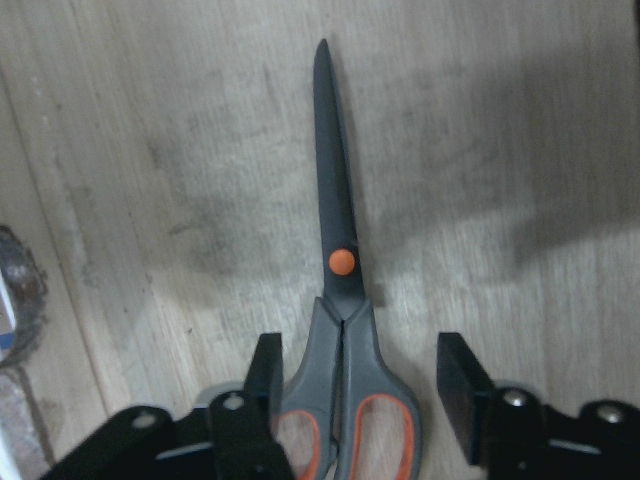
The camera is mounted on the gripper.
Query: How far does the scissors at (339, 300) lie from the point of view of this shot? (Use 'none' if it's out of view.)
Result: It's about 18.3 centimeters away.
